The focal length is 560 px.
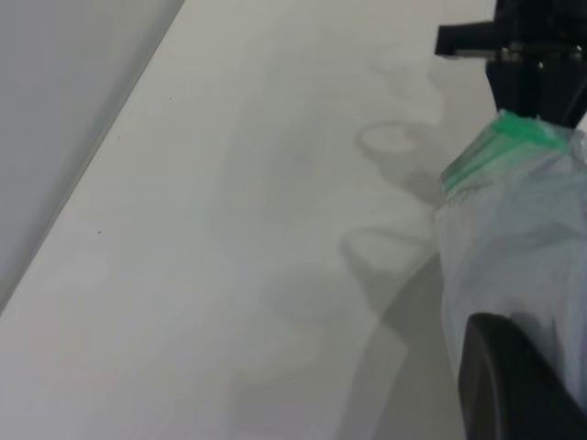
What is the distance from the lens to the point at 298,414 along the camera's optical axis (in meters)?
0.306

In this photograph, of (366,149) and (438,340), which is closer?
(438,340)

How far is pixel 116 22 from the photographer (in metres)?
0.488

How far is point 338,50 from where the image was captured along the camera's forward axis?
519 mm

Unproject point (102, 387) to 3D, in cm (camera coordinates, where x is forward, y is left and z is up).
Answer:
(31.4, 10.9, -8.9)

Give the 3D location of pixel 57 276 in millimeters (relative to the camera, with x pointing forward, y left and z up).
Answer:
(361, 155, -32)

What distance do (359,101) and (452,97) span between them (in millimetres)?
78

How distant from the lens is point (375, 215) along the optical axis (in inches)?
15.56

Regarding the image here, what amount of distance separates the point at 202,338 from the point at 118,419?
62mm

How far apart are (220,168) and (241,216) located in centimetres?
5.2

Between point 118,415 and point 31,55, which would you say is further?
point 31,55

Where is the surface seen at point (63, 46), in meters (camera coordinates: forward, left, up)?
(0.429, 0.178, 0.137)

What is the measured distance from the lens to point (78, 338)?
1.092 ft

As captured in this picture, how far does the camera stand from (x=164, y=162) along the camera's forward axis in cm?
42.8

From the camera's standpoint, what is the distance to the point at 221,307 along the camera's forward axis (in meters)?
0.348

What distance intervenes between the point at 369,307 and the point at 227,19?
1.131 ft

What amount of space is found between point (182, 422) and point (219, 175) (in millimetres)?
185

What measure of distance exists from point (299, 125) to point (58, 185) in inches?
7.43

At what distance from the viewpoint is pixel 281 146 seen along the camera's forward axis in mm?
440

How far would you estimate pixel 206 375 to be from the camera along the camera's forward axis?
1.047 ft
